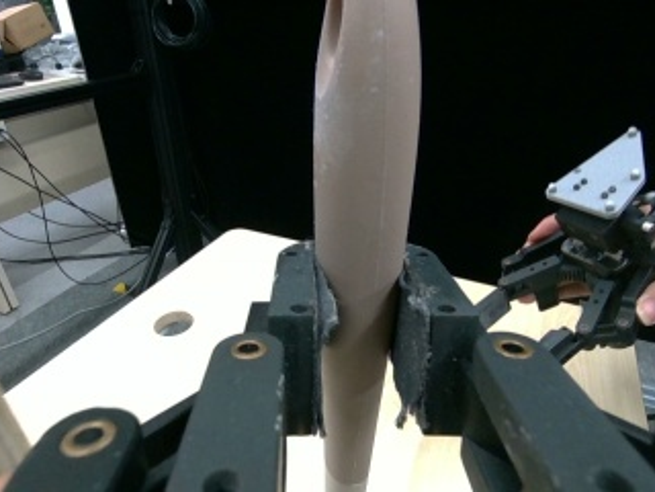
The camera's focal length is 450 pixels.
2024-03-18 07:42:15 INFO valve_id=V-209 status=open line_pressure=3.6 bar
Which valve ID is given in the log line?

The valve ID in the log line is V-209.

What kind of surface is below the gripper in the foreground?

It is a light-coloured tabletop with a round hole in it.

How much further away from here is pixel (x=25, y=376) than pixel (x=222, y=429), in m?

1.256 m

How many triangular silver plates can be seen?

Just one

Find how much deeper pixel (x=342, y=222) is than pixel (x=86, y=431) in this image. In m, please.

0.031 m

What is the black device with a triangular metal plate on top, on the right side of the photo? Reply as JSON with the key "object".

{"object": "gripper"}

